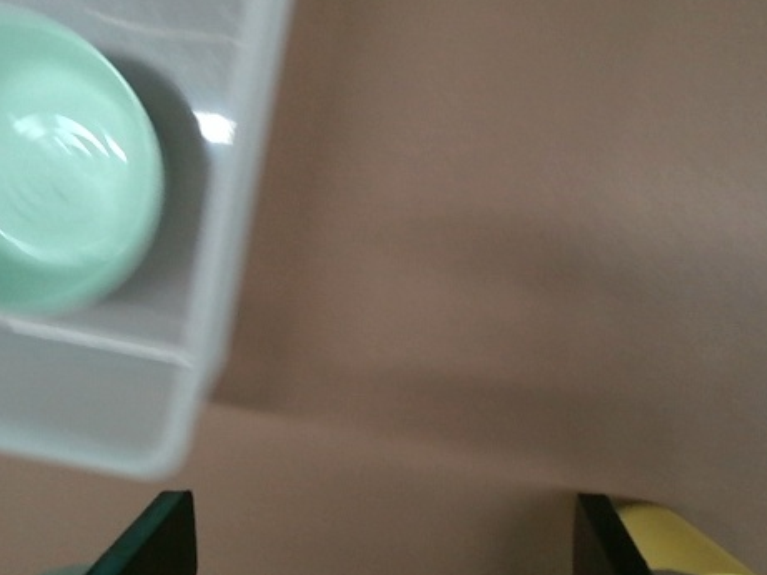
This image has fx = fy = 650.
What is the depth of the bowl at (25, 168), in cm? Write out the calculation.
True size ≈ 12.8 cm
Edges: (25, 10), (25, 313)
Apparent size = 313 - 10 = 303 px
Distance from the camera = focal length × true size / apparent size = 650 × 12.8 / 303 = 27.5 cm
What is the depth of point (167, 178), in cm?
30.7
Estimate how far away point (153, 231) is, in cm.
31.0
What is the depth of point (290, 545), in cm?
34.1
